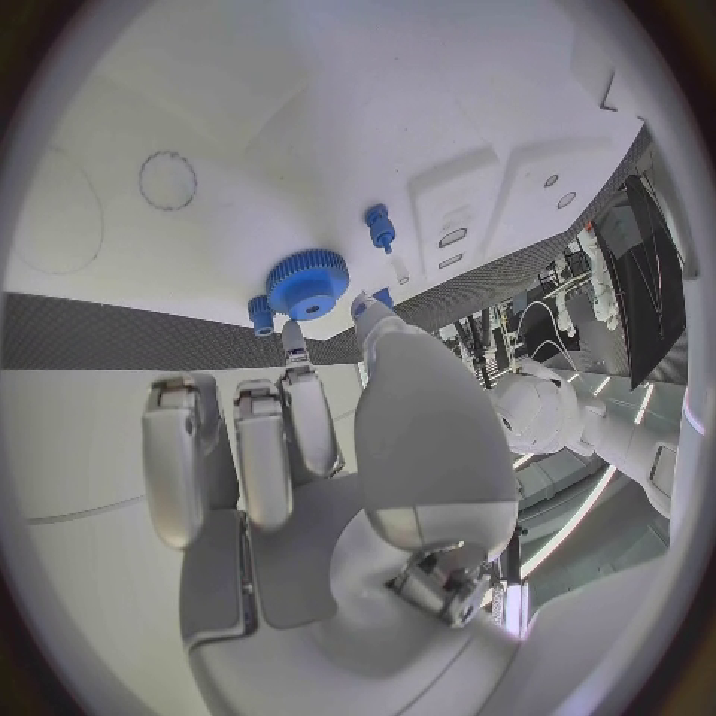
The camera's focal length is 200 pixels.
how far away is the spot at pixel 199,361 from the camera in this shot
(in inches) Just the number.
8.9
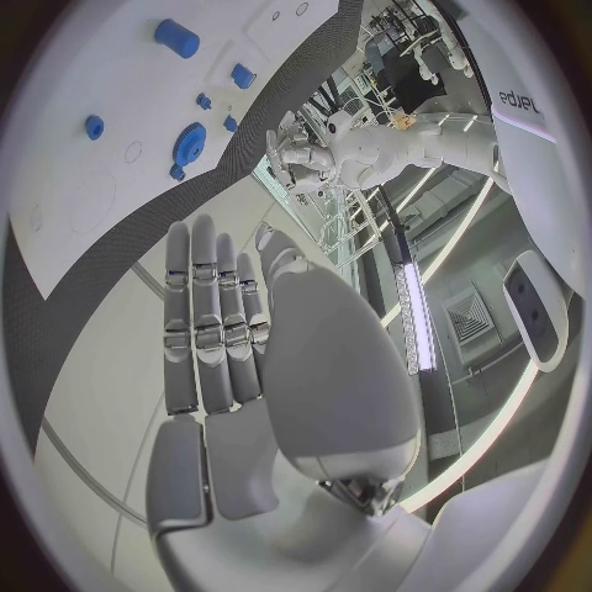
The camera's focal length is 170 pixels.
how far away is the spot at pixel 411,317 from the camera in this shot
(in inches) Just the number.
22.0
